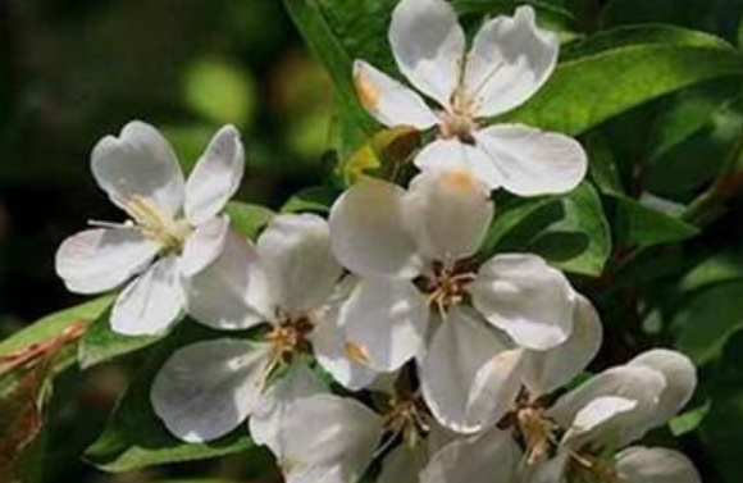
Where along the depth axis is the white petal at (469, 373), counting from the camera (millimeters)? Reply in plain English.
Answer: Looking through the camera, the white petal at (469, 373) is about 547 mm away.
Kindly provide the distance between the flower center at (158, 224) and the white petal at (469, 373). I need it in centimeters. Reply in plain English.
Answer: The actual distance between the flower center at (158, 224) and the white petal at (469, 373) is close to 6.5 cm.
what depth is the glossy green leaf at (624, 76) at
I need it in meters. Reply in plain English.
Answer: The distance between the lens and the glossy green leaf at (624, 76) is 0.573 m.
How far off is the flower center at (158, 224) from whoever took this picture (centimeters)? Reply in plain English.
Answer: Measured from the camera, the flower center at (158, 224) is 58.2 cm away.
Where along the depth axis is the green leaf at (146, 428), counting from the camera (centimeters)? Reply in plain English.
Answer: The estimated depth of the green leaf at (146, 428) from the camera is 57.8 cm.
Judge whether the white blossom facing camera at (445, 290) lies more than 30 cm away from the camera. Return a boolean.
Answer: True
